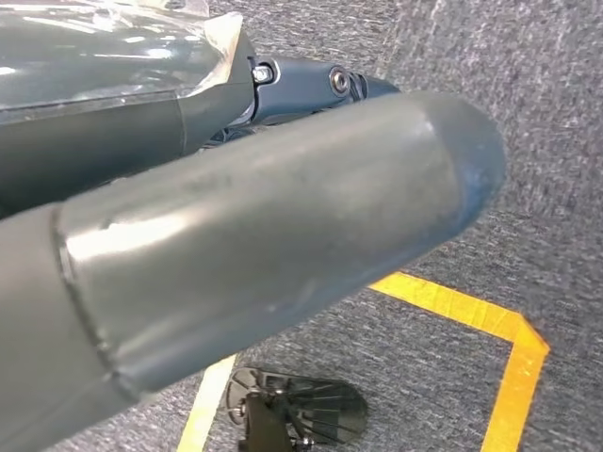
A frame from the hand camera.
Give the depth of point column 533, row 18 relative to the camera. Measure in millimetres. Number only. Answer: 141
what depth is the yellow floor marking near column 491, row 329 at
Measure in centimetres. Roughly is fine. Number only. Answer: 14
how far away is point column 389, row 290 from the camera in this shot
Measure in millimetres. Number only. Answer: 145
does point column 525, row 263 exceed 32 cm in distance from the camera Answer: No.
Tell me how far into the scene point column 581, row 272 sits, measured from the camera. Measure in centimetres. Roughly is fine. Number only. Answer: 13
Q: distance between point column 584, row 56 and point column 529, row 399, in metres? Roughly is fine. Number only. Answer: 0.12
